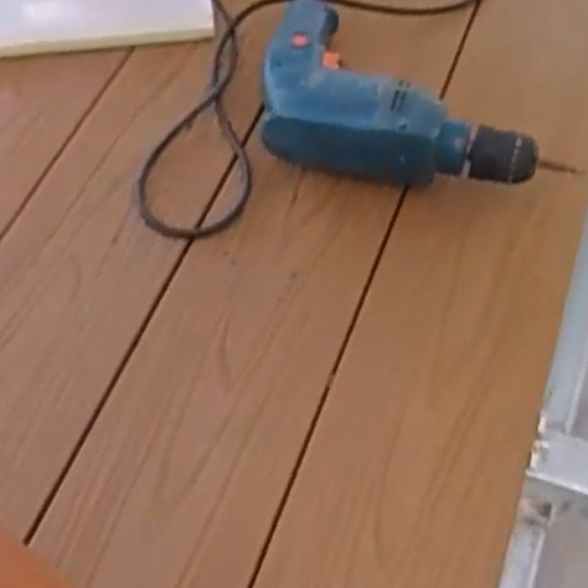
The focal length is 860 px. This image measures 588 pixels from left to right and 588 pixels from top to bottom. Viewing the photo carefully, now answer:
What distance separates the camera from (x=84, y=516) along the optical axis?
543 mm

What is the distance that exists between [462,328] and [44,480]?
1.003 feet

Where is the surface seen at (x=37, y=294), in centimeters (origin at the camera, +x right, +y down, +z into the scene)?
(-19.2, 0.1, 64.8)

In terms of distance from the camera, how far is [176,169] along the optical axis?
28.33 inches

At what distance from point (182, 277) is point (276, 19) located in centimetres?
26.7

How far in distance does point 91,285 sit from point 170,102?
20.4 centimetres

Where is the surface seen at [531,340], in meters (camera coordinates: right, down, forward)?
(0.168, 0.033, 0.605)

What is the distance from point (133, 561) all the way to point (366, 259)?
0.905 feet

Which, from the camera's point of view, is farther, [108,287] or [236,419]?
[108,287]

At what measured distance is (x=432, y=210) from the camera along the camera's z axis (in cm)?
66.7

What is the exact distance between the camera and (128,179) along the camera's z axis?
713 mm

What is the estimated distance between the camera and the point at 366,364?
600 mm

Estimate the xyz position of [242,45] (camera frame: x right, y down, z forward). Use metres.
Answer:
(-0.046, -0.221, 0.781)

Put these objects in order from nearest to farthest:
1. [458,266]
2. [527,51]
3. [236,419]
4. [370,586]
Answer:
[370,586] < [236,419] < [458,266] < [527,51]

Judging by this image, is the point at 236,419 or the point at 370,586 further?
the point at 236,419

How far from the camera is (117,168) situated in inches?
28.38

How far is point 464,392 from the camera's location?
0.588 metres

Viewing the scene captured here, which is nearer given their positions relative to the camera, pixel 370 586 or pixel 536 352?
pixel 370 586

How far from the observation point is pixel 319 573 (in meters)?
0.511

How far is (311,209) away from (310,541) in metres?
0.273

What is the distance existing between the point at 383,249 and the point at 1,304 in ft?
0.949

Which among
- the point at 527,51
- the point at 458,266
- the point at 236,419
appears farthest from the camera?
the point at 527,51

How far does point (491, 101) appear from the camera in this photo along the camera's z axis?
31.18 inches
